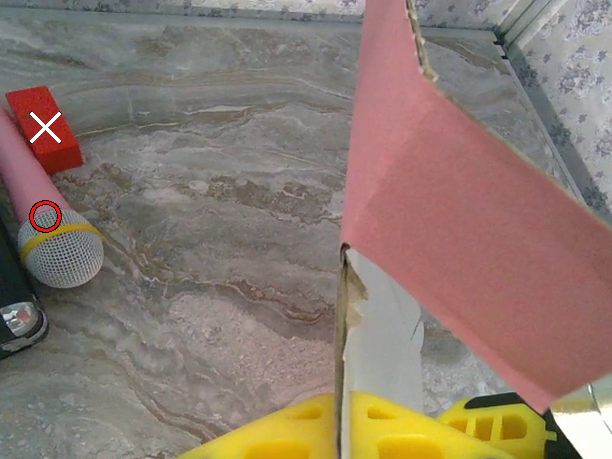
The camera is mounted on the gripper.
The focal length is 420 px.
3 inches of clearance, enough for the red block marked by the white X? yes
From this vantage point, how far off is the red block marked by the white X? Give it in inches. I'd say 12.8 inches.
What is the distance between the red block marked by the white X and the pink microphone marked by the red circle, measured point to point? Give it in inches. I'd say 3.4 inches.
